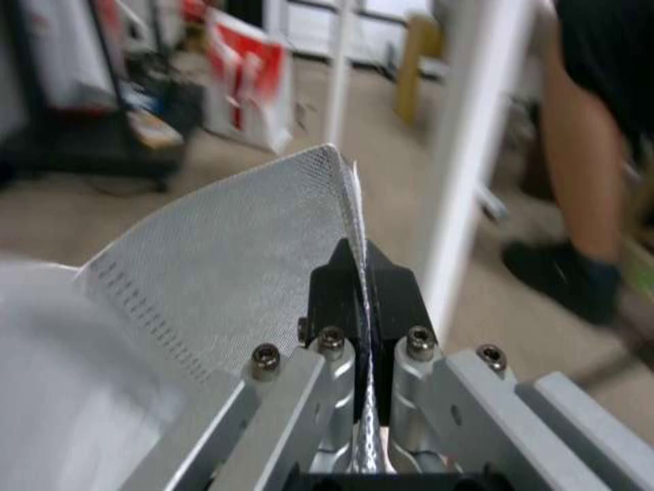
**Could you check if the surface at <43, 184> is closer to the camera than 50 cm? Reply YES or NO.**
NO.

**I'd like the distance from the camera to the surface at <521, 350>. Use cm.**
70.7 cm.

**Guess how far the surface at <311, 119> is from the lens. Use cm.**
165.2 cm.

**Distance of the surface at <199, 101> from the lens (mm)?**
1296 mm.

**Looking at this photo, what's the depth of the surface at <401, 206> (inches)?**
44.5 in.

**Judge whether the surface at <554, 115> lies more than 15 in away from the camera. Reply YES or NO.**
YES.

